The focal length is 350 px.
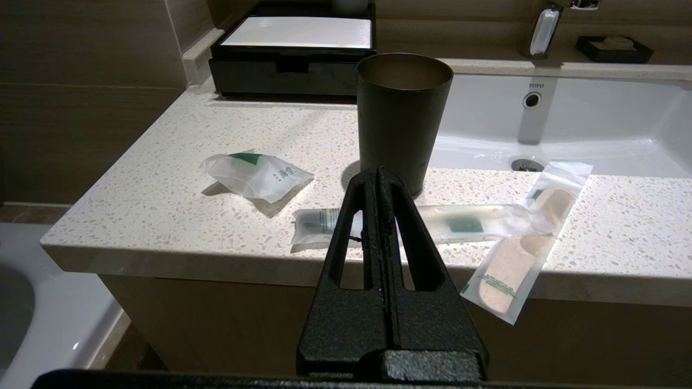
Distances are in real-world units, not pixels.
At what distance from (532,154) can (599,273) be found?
37.8 cm

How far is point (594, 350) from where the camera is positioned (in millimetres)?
341

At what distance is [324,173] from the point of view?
357mm

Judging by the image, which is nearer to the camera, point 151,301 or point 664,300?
point 664,300

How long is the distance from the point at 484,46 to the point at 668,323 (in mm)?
528

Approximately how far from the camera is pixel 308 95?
48.2cm

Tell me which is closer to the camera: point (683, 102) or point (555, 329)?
point (555, 329)

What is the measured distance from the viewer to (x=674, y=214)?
1.009 feet

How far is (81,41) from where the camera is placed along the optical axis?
0.481m

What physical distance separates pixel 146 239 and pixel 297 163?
0.515 feet

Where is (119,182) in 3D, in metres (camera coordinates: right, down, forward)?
(-0.227, -0.015, 0.345)

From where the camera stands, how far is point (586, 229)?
0.292 meters

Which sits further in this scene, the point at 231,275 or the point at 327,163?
the point at 327,163

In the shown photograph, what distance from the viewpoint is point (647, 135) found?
1.930ft

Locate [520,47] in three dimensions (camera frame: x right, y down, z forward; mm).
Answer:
(321, -278, 637)

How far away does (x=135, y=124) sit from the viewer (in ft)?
1.870

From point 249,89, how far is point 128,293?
0.930 feet

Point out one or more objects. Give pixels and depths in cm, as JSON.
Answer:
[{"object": "tumbler", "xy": [403, 119], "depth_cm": 26.5}, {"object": "box", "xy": [294, 54], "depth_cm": 44.4}, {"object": "longer packet", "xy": [519, 249], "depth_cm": 27.3}]
